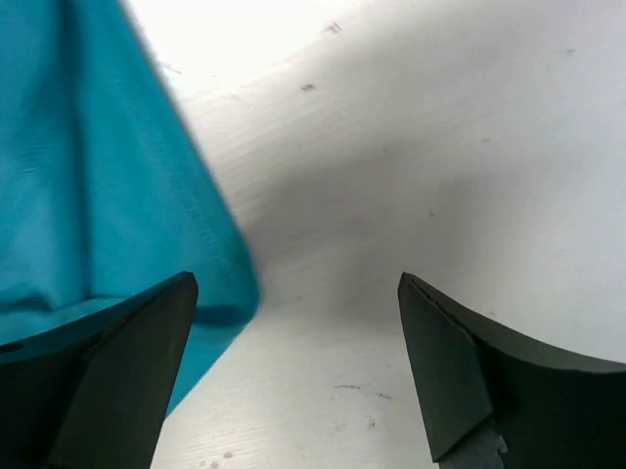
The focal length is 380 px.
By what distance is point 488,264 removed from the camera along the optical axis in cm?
17.5

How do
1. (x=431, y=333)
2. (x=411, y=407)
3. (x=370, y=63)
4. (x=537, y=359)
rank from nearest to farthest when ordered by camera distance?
1. (x=537, y=359)
2. (x=431, y=333)
3. (x=370, y=63)
4. (x=411, y=407)

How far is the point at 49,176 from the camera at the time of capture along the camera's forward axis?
0.533 ft

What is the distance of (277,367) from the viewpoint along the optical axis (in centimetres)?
20.8

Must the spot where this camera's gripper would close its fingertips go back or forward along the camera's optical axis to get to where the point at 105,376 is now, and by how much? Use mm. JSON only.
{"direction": "back", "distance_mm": 65}

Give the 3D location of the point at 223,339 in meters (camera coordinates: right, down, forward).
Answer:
(-0.048, 0.053, 0.200)

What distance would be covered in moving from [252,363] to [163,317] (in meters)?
0.10

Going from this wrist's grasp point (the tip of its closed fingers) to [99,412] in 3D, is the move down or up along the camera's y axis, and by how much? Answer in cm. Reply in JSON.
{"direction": "down", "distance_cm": 2.2}

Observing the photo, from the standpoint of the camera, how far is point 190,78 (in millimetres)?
142

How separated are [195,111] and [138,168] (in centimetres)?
3.6

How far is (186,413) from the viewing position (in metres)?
0.23

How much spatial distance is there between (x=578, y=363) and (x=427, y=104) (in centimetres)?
10.8

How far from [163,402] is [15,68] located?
0.447 ft

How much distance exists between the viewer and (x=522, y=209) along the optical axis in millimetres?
162

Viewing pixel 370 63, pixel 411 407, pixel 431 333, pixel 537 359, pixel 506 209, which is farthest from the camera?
pixel 411 407

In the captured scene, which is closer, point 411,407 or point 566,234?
point 566,234

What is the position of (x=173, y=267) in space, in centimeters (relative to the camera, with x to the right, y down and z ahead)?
(-6.7, 1.3, 18.0)

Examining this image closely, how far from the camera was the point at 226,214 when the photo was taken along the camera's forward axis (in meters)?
0.17

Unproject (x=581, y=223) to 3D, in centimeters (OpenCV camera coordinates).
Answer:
(11.7, -0.7, 16.5)

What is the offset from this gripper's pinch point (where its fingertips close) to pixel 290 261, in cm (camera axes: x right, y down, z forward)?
(-0.5, -0.6, 2.8)

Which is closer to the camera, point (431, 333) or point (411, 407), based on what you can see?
point (431, 333)

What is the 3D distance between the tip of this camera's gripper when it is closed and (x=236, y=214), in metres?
0.04

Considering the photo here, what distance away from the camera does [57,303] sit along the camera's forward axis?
7.50 inches

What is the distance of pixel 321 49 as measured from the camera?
0.447 ft

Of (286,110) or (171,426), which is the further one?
(171,426)

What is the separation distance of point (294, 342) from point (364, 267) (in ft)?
0.19

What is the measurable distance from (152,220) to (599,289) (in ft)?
0.69
